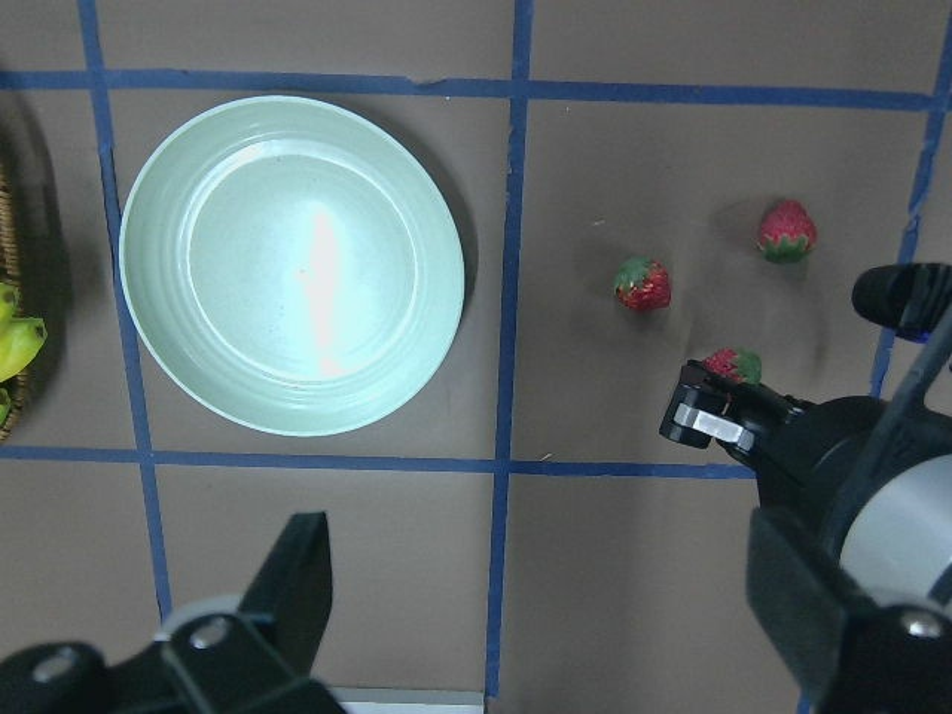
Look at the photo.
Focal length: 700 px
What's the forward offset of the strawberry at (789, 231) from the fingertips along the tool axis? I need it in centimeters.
25.4 cm more.
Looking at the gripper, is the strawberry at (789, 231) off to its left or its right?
It's right for the strawberry at (789, 231).
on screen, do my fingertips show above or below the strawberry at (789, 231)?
The fingertips appear below the strawberry at (789, 231) in the photo.
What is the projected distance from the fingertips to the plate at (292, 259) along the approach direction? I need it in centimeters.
Roughly 27.1 cm.
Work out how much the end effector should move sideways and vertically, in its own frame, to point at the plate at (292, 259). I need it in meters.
The in-plane displacement from the gripper axis to the plate at (292, 259) amounts to 0.135 m to the left and 0.041 m up.
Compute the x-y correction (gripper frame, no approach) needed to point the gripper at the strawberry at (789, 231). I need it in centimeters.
Go 15.3 cm to the right and 5.9 cm up.
